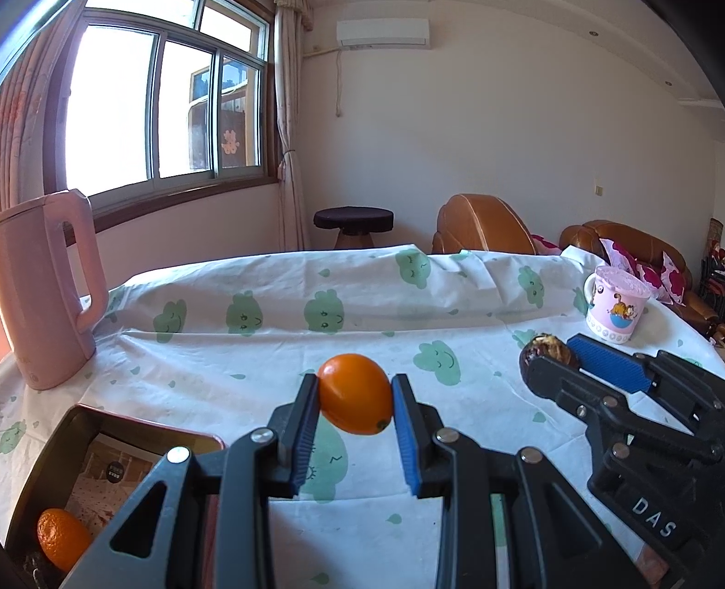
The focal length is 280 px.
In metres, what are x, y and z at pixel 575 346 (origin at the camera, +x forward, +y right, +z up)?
(0.126, 0.123, -0.028)

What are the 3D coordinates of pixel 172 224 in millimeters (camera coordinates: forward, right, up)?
(1117, -920, 357)

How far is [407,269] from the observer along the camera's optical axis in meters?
0.344

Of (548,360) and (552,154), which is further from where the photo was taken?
(552,154)

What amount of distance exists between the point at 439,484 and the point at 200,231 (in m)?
1.618

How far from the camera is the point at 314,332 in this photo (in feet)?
0.969

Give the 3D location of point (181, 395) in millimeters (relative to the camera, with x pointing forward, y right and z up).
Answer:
(197, -157, -86)

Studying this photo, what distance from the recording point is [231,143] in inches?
65.51

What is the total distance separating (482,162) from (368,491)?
2.515 meters

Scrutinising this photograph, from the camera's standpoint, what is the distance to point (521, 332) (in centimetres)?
30.1

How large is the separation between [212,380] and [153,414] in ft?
0.216

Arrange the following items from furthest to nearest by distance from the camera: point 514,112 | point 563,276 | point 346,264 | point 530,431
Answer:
point 514,112
point 563,276
point 346,264
point 530,431

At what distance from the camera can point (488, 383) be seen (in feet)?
0.742

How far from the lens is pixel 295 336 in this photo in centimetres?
28.6

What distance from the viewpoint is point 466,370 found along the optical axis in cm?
24.5

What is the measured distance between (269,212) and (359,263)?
1960mm

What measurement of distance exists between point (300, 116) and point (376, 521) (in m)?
2.679

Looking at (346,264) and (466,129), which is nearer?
(346,264)

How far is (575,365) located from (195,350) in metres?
0.317

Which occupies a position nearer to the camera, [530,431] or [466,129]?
[530,431]

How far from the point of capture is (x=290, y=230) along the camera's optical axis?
2.218 m

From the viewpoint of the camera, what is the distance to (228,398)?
0.201 meters

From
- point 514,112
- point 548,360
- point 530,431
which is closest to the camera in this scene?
point 548,360
